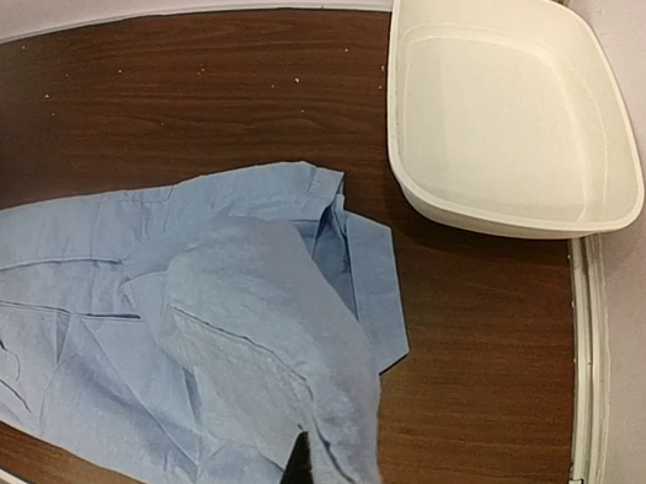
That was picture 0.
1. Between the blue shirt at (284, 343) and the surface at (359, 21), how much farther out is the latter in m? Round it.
0.44
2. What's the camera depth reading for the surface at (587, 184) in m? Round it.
0.42
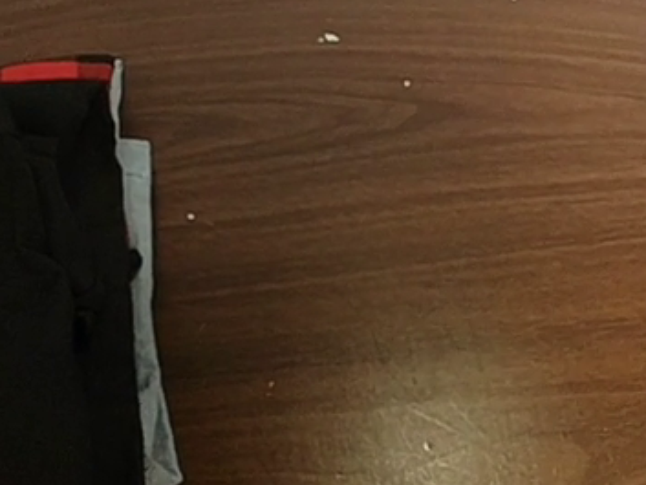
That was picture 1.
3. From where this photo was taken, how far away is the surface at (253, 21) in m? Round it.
0.36
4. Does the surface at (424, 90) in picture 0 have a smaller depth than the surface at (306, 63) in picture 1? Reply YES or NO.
NO
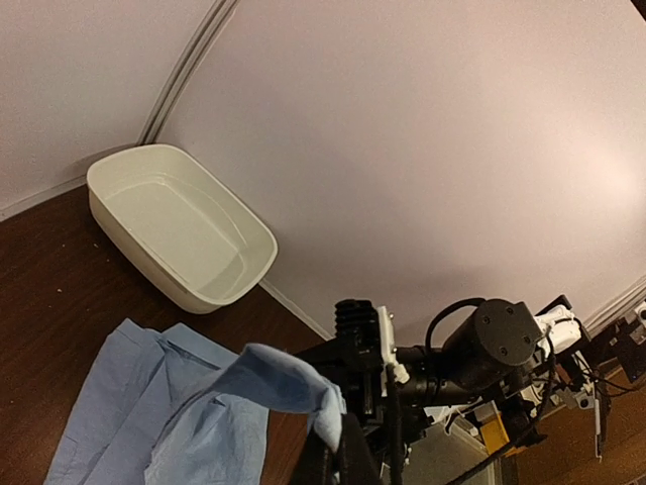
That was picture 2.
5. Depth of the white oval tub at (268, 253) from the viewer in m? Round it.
0.67
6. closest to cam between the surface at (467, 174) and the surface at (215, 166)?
surface at (467, 174)
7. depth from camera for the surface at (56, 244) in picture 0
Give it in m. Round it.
0.42
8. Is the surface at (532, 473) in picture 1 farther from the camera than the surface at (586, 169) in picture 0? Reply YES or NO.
NO
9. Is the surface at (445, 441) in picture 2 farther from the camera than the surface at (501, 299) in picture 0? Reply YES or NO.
YES
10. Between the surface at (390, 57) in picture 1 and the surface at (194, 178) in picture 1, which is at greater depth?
surface at (390, 57) in picture 1
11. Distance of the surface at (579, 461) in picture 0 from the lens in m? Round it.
0.32
